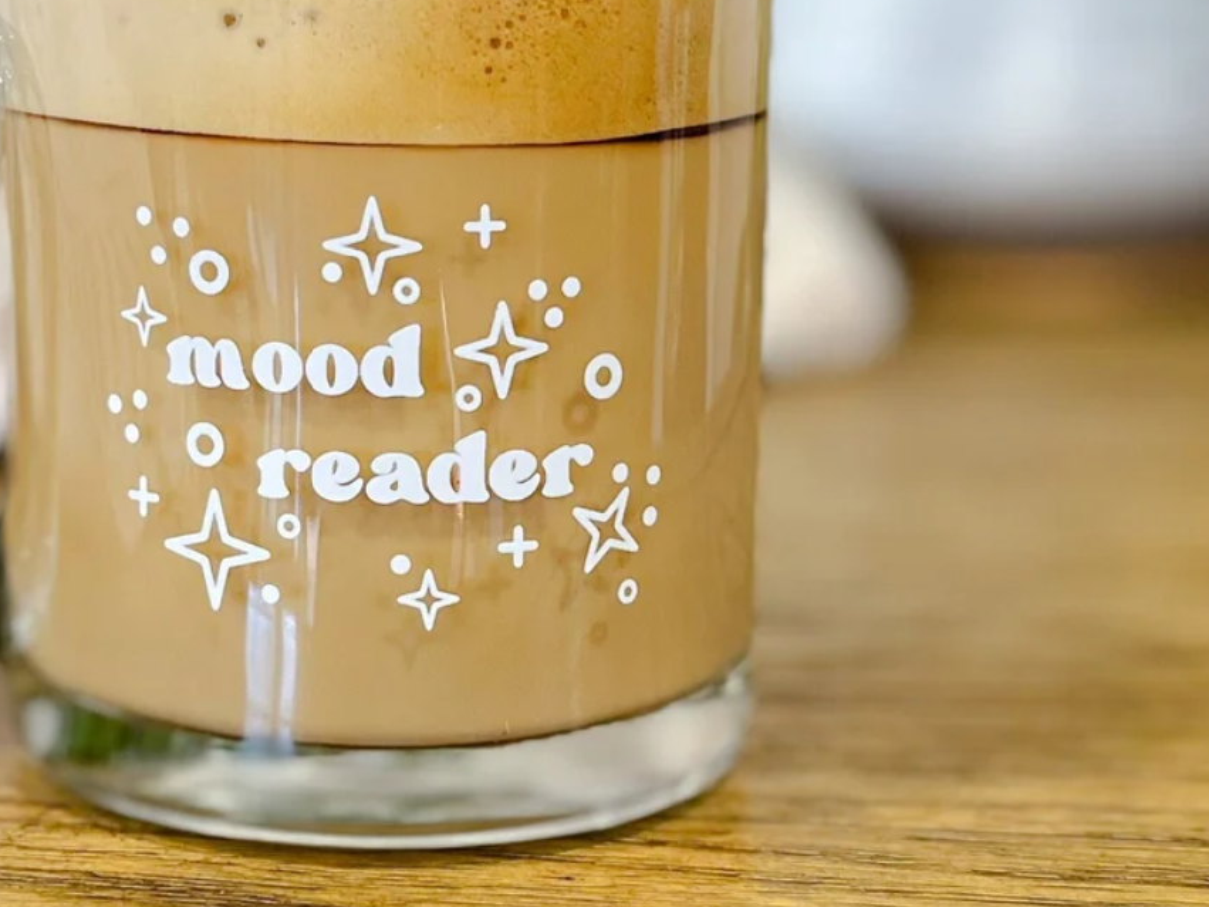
what is distance of the mug base to the camera
Tell me briefly.
33.0 cm, roughly.

The mug base: how long? Tell me briefly.
Approximately 6.8 cm.

